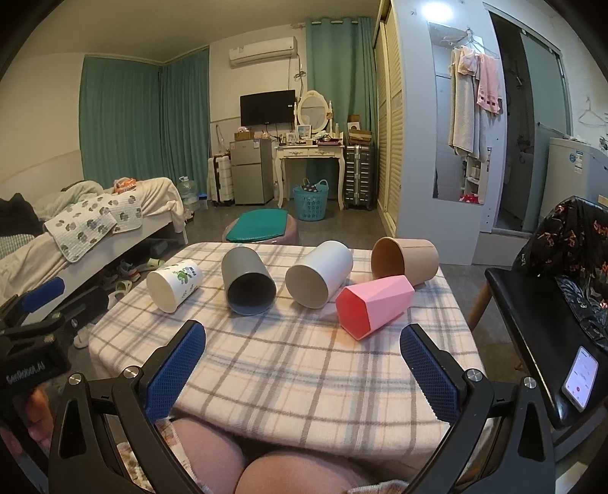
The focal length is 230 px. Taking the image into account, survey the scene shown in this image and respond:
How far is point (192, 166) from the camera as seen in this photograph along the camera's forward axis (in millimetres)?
3146

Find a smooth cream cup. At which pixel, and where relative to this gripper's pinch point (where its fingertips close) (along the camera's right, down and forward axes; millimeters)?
(317,273), offset (17, -14, 176)

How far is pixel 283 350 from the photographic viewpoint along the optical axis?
268 millimetres

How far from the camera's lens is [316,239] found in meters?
1.868

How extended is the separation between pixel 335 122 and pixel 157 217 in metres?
2.188

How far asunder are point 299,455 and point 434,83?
1.578 meters

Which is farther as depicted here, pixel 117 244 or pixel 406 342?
pixel 117 244

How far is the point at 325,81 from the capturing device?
225.6cm

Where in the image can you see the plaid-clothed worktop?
(304, 365)

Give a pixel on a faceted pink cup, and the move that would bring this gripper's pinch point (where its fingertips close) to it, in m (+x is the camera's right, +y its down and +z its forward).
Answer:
(374, 304), offset (0.079, 0.019, 0.126)

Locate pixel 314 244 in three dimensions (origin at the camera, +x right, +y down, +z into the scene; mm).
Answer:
(77, -86, 1804)

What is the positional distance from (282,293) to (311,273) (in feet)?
0.273

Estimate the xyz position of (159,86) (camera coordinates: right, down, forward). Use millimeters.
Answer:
(-2351, -2746, 2523)

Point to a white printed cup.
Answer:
[173, 284]

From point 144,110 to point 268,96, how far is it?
195.4cm

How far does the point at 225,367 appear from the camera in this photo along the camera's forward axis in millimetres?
242

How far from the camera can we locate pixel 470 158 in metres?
1.083

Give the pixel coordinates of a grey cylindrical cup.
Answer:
(247,280)

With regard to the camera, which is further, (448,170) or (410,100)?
(448,170)

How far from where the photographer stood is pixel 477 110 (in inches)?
34.15

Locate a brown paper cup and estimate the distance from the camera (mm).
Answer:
[405,258], 311 mm

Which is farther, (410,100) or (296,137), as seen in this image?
(296,137)

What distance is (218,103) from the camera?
264.3cm
